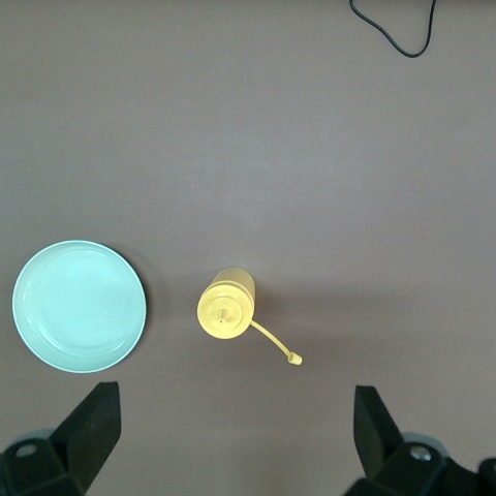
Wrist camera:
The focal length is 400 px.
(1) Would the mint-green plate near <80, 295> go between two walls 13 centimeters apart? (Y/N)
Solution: N
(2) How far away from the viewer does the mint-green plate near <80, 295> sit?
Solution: 23.6 inches
